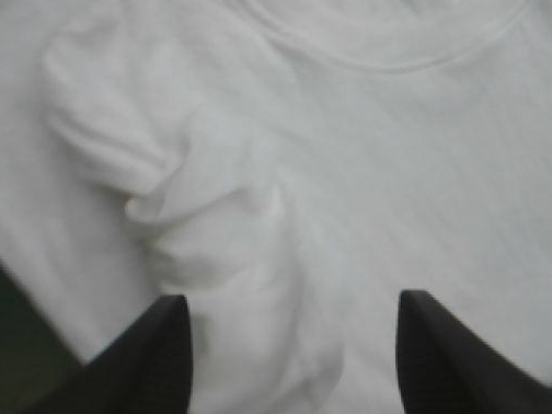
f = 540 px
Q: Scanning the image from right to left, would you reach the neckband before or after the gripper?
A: before
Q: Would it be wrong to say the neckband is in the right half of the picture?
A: no
